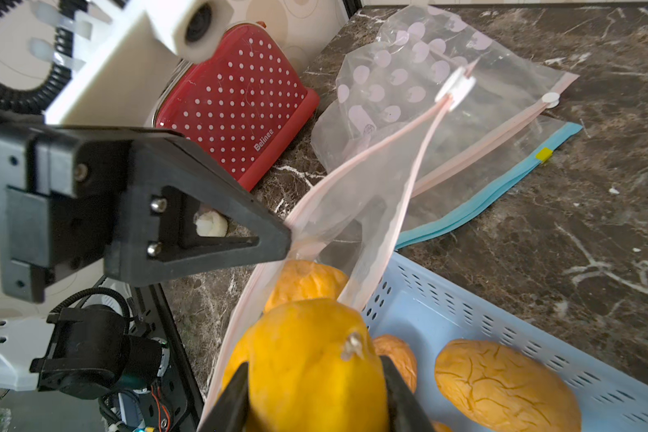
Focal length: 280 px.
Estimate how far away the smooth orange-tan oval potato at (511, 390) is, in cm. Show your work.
Real span ≈ 5.4 cm
Edge pixels: (493, 429), (527, 357)
Span in pixels = √((527 − 493)² + (429 − 357)²) = 80 px
Depth = focal length × real span / span in pixels = 280 × 5.4 / 80 = 18.9 cm
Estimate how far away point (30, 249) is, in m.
0.106
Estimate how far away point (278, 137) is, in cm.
49.3
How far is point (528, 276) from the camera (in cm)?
26.3
